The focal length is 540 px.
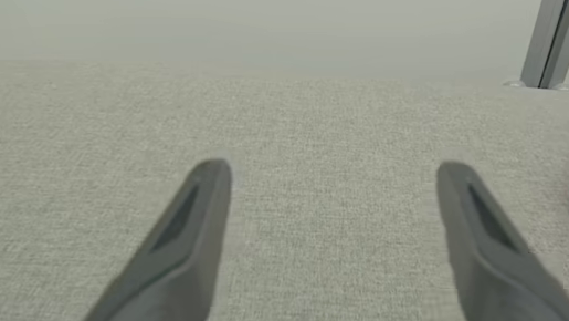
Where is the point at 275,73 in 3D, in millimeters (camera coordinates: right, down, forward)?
(-7, -71, 447)

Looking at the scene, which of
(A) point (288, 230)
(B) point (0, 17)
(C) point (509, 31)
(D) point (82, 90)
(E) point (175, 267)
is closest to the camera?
(E) point (175, 267)

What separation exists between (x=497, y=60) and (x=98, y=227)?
59.5 cm

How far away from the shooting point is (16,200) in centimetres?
29.4

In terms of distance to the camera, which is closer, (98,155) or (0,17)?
(98,155)

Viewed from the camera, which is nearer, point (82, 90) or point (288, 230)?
point (288, 230)

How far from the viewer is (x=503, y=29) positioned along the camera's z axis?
2.224ft

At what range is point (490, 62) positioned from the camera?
70.6 cm

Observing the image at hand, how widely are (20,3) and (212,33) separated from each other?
0.846 feet

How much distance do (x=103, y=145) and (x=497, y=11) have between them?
53.7 cm

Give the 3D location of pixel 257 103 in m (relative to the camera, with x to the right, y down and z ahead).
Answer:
(-0.019, -0.041, 0.390)

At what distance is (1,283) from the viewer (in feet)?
0.81

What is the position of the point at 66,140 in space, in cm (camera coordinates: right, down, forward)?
(-13.1, -1.2, 34.3)

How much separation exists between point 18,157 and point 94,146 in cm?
4.1

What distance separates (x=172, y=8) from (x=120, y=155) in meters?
0.45

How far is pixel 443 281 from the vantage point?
0.786ft

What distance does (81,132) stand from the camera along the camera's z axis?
1.156 ft

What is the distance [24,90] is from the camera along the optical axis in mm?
412

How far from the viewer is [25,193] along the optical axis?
0.979 feet

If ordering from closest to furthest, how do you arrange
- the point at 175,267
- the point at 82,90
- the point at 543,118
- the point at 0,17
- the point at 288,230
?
the point at 175,267 < the point at 288,230 < the point at 543,118 < the point at 82,90 < the point at 0,17

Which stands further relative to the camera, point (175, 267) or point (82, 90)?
point (82, 90)

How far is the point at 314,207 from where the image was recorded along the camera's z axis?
283 millimetres

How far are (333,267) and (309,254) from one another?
0.01 meters
